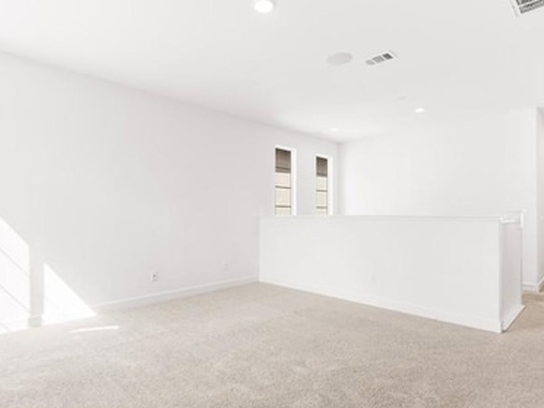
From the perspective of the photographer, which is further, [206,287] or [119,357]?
[206,287]

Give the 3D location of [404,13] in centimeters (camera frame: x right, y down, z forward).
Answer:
(102, -145, 294)

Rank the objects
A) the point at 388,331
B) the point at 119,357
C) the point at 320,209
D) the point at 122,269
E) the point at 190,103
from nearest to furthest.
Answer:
the point at 119,357 → the point at 388,331 → the point at 122,269 → the point at 190,103 → the point at 320,209

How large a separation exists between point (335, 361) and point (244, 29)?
2790 millimetres

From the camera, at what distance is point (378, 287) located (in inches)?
174

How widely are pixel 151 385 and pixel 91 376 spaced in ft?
1.60

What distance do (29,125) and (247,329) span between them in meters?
2.98

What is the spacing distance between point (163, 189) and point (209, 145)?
1044 mm

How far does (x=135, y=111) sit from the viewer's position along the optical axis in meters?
4.65

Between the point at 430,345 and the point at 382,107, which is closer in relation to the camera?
the point at 430,345

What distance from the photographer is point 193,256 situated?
5.20m

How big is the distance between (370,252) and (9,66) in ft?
14.2

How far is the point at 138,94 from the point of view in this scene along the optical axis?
15.4ft

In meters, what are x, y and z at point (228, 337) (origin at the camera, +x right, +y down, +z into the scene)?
(-0.39, 1.22, 3.33)

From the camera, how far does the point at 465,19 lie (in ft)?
9.85

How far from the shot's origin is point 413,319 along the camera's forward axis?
3.83 metres

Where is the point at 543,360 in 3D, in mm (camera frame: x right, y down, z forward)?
(2031, 1179, 2722)

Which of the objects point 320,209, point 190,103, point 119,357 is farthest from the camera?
point 320,209

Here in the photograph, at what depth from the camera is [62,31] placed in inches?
128

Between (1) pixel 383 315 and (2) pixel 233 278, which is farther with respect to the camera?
(2) pixel 233 278

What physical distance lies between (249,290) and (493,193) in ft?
13.4

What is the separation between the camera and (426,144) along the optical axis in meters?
6.74

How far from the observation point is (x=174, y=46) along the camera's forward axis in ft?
11.6
